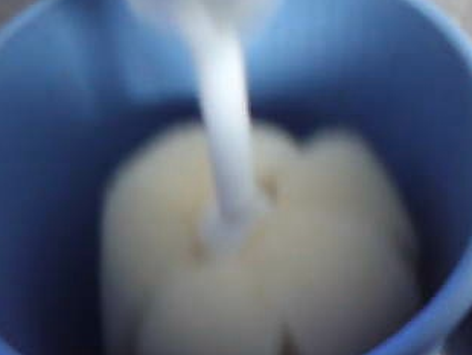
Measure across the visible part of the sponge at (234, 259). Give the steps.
True size ~ 5.3 cm
Edge pixels: (100, 269), (415, 247)
Apparent size = sqrt((415 - 100)**2 + (269 - 247)**2) = 316 px
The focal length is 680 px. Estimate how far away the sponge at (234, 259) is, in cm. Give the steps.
Distance from the camera = focal length * true size / apparent size = 680 * 5.3 / 316 = 11.4 cm
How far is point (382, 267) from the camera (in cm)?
11.0
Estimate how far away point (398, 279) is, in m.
0.109
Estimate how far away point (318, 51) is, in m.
0.121
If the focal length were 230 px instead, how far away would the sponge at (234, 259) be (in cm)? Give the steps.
Distance from the camera = focal length * true size / apparent size = 230 * 5.3 / 316 = 3.9 cm
